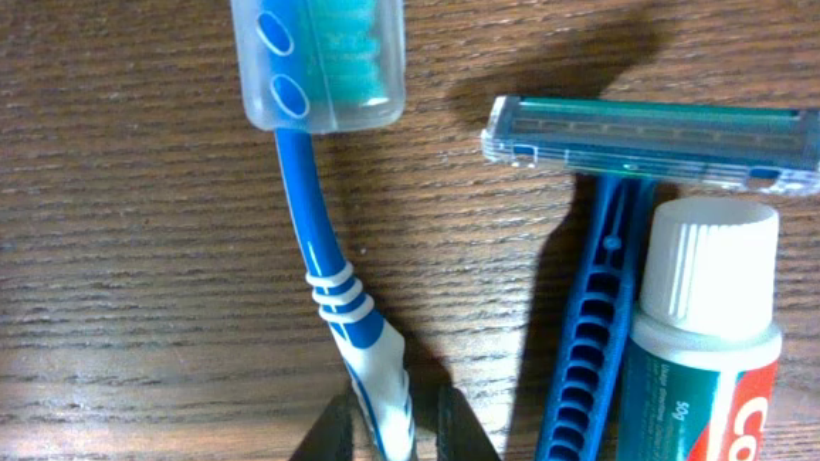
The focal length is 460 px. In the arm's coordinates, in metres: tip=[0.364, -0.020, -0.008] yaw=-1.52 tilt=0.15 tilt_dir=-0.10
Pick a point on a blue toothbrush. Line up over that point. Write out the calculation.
Blue toothbrush: pixel (321, 48)
Going straight down, the gripper lands at: (375, 419)
Gap right in the image ≈ -0.008 m
Gap up in the image ≈ 0.068 m
Image right, in the arm's axes = (cos(yaw), sin(yaw)) = (cos(-1.52), sin(-1.52)) = (0.051, -0.999)
Image up, in the arm's axes = (-sin(yaw), cos(yaw)) = (0.999, 0.051)
Move = gap right * image right + gap up * image up = -0.008 * (0.051, -0.999) + 0.068 * (0.999, 0.051) = (0.068, 0.011) m
Target = tip + move = (0.364, -0.020) + (0.068, 0.011) = (0.432, -0.009) m
Distance to move = sqrt(0.068^2 + 0.011^2) = 0.069 m
Already lined up (within 0.02 m)? 0.069 >= 0.02, so no
